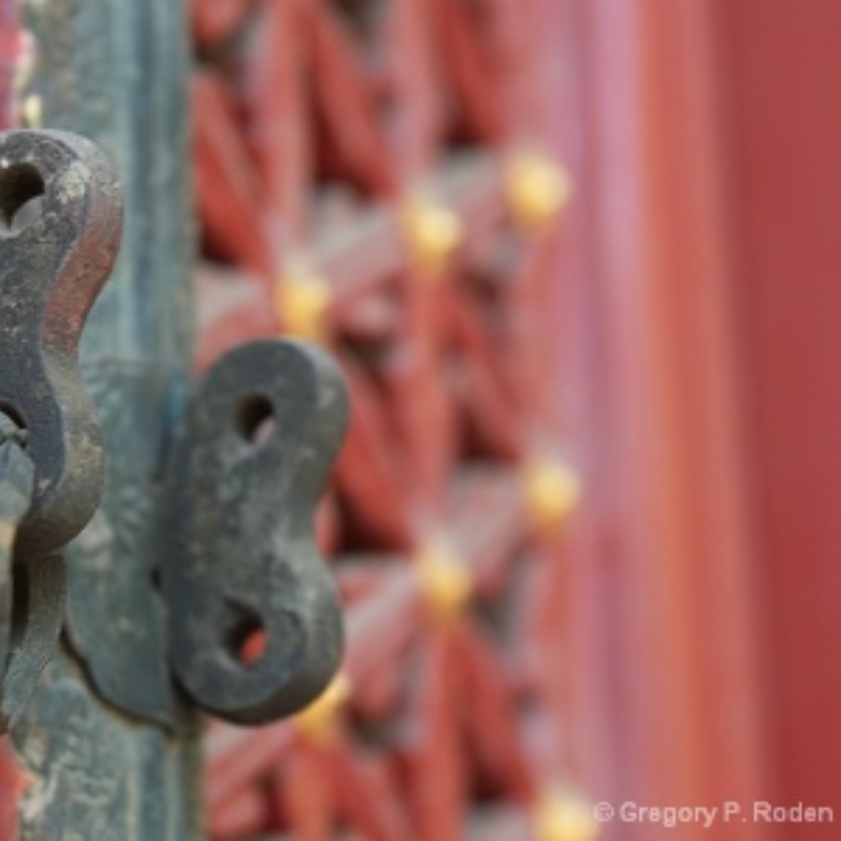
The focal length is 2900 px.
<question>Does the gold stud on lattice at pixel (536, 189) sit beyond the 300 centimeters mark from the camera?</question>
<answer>no</answer>
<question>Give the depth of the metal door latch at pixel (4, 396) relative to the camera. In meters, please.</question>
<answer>0.665 meters</answer>
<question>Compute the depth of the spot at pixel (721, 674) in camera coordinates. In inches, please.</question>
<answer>44.7 inches</answer>
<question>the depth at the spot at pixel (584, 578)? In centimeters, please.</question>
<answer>114.4 centimeters</answer>
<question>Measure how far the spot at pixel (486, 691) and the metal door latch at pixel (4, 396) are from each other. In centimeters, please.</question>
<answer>44.6 centimeters</answer>
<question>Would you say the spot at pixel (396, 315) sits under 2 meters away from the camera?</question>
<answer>yes</answer>
